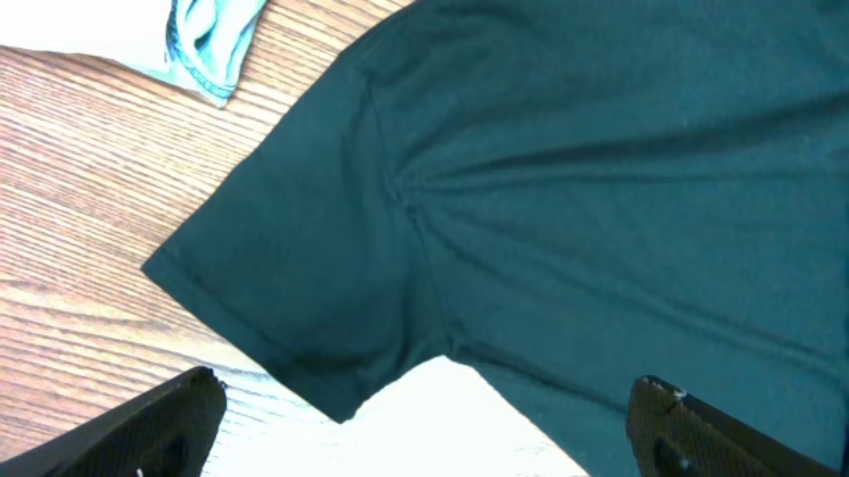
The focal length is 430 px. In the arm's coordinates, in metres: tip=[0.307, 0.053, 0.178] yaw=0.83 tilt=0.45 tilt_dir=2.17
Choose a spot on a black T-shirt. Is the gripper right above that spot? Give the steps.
Black T-shirt: at (537, 200)
Going straight down, the gripper lands at: (392, 287)
Gap right in the picture ≈ 0.096 m
Gap up in the picture ≈ 0.058 m
Picture right, in the arm's axes = (cos(yaw), sin(yaw)) = (cos(0.83), sin(0.83)) = (0.675, 0.738)
Picture up, in the arm's axes = (-sin(yaw), cos(yaw)) = (-0.738, 0.675)
Move = gap right * picture right + gap up * picture up = 0.096 * (0.675, 0.738) + 0.058 * (-0.738, 0.675) = (0.022, 0.110) m
New position = tip + move = (0.307, 0.053) + (0.022, 0.110) = (0.329, 0.163) m
Length of the move = sqrt(0.022^2 + 0.110^2) = 0.112 m
Lined up (within 0.02 m)? 0.112 >= 0.02, so no
